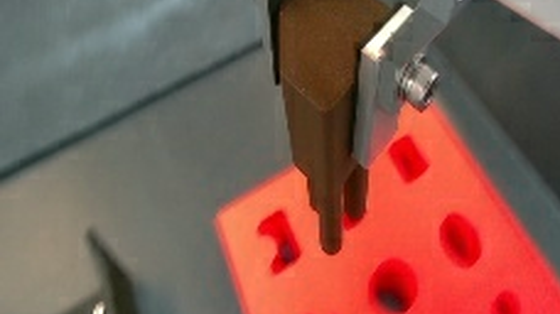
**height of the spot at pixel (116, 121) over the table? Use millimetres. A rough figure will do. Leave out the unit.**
0

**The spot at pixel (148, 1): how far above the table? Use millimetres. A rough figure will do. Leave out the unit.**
64

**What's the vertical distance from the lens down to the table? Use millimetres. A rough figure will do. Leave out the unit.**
346

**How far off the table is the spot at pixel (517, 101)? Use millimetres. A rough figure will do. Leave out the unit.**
42

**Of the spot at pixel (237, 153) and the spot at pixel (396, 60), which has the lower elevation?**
spot at pixel (237, 153)

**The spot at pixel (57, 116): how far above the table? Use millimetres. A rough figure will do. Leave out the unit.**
20

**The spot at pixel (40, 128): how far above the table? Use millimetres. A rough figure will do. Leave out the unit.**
17

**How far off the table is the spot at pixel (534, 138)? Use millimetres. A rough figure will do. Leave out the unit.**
29

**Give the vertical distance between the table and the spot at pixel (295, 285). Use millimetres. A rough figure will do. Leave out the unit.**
49

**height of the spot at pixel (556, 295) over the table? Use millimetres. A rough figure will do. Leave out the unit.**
49

